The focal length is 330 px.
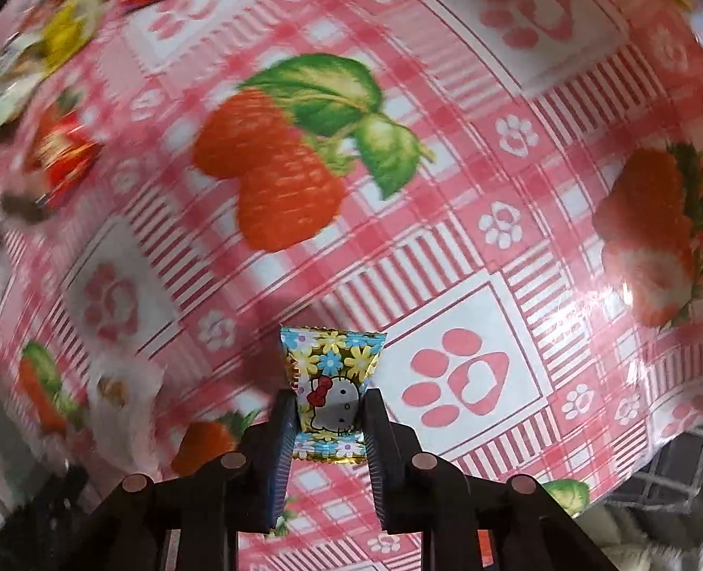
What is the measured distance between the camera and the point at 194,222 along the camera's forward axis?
0.538 ft

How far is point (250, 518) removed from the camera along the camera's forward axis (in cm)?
5.5

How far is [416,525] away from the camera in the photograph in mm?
57

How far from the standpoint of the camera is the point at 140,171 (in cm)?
16.3

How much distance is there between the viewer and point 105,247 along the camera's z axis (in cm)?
17.0

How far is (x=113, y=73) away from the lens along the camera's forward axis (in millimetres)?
156

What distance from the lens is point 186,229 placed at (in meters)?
0.17

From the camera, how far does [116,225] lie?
0.17 m

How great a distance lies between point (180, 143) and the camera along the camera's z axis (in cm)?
16.0

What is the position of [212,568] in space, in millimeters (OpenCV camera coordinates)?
(-23, 49, 37)
